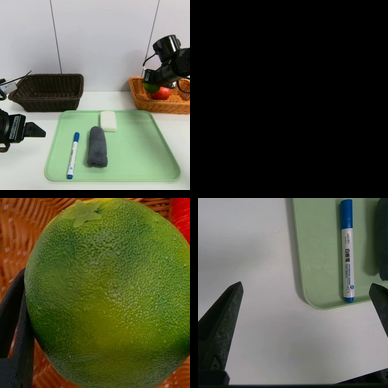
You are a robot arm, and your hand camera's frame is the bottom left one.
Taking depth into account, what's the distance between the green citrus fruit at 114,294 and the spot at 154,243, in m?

0.021

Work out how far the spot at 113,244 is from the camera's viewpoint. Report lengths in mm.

82

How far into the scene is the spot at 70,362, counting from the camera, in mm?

90

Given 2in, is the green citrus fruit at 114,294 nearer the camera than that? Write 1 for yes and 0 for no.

0

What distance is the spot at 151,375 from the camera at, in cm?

9.2

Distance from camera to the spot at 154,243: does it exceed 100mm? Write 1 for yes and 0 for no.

0

